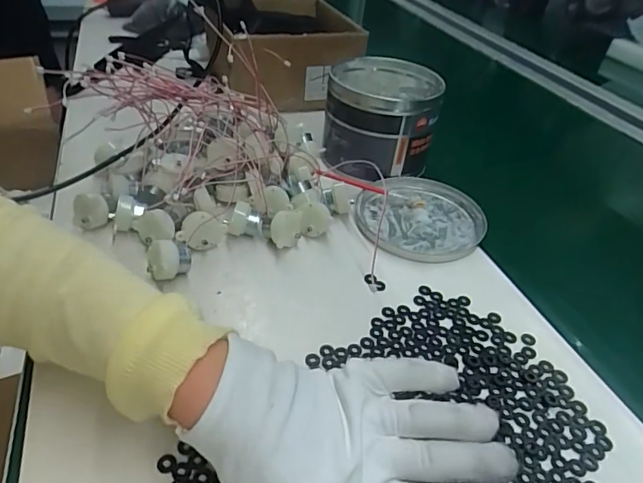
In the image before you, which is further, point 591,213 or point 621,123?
point 591,213

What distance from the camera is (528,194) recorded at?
1807 mm

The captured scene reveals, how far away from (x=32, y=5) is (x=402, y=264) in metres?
1.29

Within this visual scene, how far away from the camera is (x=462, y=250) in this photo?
44.1 centimetres

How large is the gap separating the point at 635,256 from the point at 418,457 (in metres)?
1.87

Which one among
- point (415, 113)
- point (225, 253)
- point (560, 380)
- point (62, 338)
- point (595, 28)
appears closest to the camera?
point (62, 338)

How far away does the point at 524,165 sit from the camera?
1731 millimetres

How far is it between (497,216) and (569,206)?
0.28m

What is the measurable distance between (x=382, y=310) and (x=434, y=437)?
0.12m

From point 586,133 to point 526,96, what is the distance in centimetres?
23.4

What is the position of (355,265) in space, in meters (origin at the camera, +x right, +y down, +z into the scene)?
(0.030, 0.022, 0.416)

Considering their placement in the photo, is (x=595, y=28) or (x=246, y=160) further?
(x=595, y=28)

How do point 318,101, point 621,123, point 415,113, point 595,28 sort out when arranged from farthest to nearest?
1. point 595,28
2. point 621,123
3. point 318,101
4. point 415,113

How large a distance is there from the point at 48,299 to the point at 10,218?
2.70 inches

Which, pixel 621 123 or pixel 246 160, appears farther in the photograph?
pixel 621 123

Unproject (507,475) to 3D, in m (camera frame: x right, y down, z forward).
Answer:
(0.104, 0.130, 0.257)

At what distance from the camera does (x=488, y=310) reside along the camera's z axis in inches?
15.10

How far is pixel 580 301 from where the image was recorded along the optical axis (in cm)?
195.0

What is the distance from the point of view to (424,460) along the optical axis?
0.841ft

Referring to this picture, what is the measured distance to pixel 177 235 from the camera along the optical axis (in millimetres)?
394

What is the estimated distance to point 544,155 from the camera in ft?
5.39

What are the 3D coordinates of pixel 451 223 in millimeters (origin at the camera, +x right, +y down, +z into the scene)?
(135, -19, 479)

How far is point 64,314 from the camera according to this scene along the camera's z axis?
0.25m
